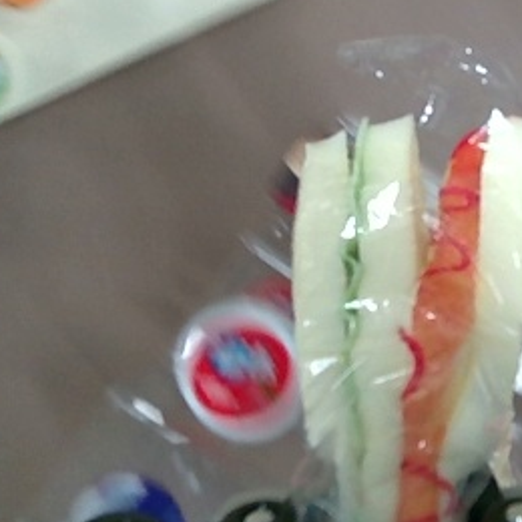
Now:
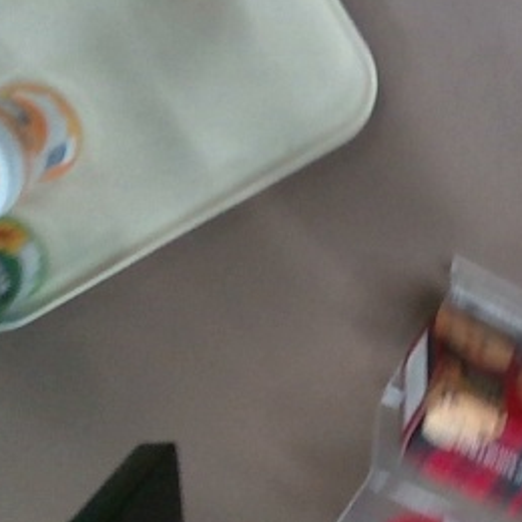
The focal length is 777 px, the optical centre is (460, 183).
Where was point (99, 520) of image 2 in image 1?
on the gripper
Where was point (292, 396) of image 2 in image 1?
[199, 232]
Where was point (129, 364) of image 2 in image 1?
[60, 185]
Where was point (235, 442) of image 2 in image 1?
[142, 273]
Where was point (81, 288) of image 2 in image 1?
[32, 105]
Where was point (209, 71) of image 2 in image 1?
out of view
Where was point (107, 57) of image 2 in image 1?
out of view
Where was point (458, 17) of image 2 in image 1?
out of view
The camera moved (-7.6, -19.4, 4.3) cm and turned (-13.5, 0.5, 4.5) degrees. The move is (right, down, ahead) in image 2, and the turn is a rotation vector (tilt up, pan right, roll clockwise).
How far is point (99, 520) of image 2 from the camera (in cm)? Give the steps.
In image 1: it moves with the camera, so can't triangulate
Depth ≈ 11.0 cm
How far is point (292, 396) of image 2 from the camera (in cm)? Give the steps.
In image 1: (199, 232)
Lens distortion: small
With the camera's turn undone = (199, 232) rotated by (13.5, -0.5, -4.5) degrees = (186, 69)
Shift in y = 69 - 396 = -327 px
Pixels from centre = 69 - 183 = -114 px
Depth = (focal length · move down - pixels from centre · move ahead) / shift = (777 · (-19.4) - (-114) · 4.3) / (-327) = (-15073.8 - (-490.2)) / (-327) = -14583.6 / (-327) = 44.6 cm
